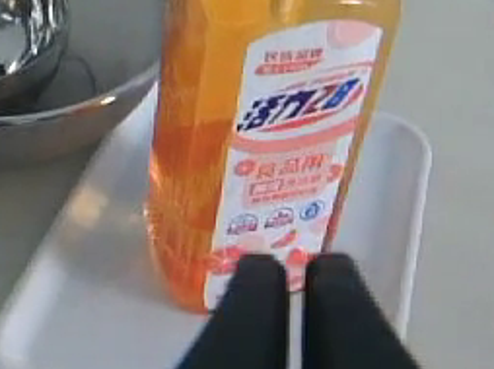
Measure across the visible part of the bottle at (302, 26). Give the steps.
Physical size: about 9.8 cm
Endpoints: (167, 11), (393, 36)
Size in the image = sqrt((393 - 167)^2 + (36 - 11)^2) = 227 px
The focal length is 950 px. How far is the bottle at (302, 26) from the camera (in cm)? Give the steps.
Depth = focal length * physical size / size in the image = 950 * 9.8 / 227 = 41.0 cm
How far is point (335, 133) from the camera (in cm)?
44.0
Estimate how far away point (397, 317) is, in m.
0.513
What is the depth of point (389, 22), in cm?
41.1
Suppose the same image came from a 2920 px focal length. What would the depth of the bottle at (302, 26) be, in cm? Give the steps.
Depth = focal length * physical size / size in the image = 2920 * 9.8 / 227 = 126.1 cm
